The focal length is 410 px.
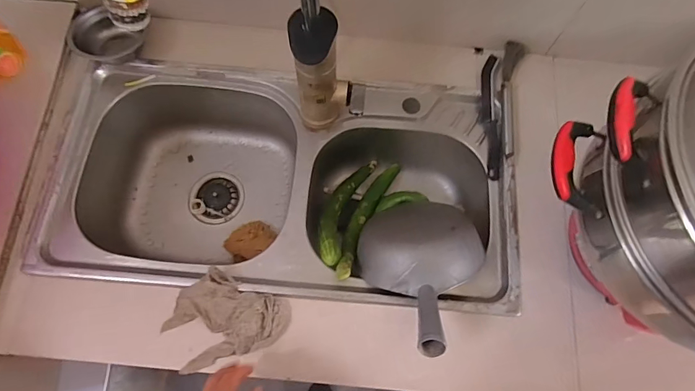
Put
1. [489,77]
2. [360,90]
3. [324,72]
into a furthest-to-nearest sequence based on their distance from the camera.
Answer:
1. [489,77]
2. [360,90]
3. [324,72]

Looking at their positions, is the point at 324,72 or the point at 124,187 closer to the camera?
the point at 324,72

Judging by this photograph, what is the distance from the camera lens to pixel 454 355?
22.79 inches

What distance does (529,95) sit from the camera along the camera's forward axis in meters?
0.734

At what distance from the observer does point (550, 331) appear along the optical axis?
23.08 inches

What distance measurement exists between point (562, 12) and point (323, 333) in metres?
0.608

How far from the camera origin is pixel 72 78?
0.700 metres

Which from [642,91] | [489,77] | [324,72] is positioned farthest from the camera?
[489,77]

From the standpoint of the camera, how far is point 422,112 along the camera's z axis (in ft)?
2.289

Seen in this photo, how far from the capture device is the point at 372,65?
2.563ft

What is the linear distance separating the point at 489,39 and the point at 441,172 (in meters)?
0.262

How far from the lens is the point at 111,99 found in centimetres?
70.6

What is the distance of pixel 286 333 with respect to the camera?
1.914 ft

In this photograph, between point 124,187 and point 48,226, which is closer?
point 48,226

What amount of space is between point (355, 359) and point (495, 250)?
10.51 inches

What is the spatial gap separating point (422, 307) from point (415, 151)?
0.398 metres

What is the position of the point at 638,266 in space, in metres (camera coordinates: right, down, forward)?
(0.287, 0.071, 0.407)

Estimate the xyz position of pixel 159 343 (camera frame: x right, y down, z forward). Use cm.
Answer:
(-26.0, 20.5, 56.9)

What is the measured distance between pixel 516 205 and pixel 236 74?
51.3 cm

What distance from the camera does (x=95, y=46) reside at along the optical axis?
0.685 meters

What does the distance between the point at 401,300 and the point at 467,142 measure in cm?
28.4

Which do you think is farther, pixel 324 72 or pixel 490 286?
pixel 490 286

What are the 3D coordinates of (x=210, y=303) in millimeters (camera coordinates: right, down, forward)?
(-190, 151, 574)
